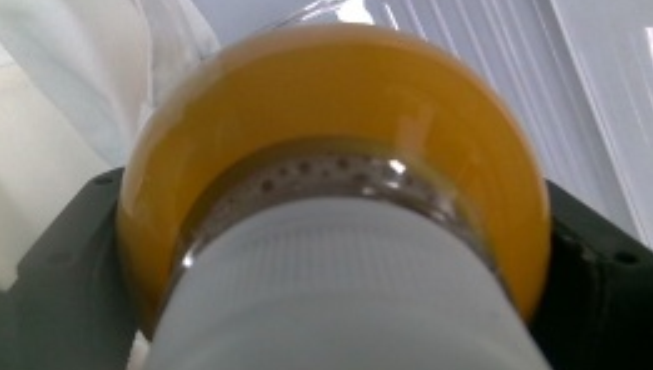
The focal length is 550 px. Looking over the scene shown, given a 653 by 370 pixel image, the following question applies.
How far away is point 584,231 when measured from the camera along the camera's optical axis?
89 mm

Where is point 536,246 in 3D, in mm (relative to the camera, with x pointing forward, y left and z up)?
(88, -32, -9)

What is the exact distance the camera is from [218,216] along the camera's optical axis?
7.2cm

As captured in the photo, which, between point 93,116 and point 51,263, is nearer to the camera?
point 51,263

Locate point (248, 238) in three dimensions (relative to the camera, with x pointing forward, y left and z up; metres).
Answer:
(0.065, 0.009, -0.006)

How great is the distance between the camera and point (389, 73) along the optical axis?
8.0 cm

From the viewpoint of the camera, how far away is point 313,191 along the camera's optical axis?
0.073 meters

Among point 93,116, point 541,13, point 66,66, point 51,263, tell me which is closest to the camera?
point 51,263

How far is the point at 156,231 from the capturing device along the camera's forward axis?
8.0cm

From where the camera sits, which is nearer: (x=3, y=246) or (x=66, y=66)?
(x=66, y=66)

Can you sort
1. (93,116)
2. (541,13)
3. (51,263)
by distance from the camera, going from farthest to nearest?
(541,13) → (93,116) → (51,263)

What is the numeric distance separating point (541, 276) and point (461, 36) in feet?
0.620

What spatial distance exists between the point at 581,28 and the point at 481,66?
0.047m

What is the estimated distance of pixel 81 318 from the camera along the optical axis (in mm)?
73

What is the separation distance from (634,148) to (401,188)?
244mm

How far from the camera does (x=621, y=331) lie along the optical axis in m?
0.081

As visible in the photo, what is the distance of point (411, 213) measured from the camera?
70mm

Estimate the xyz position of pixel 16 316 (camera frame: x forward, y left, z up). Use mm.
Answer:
(65, 39, -17)

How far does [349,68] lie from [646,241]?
263mm

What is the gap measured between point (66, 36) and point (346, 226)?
142mm

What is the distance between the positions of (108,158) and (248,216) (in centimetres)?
17.4

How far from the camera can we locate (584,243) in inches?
3.38

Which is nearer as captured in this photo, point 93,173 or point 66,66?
point 66,66
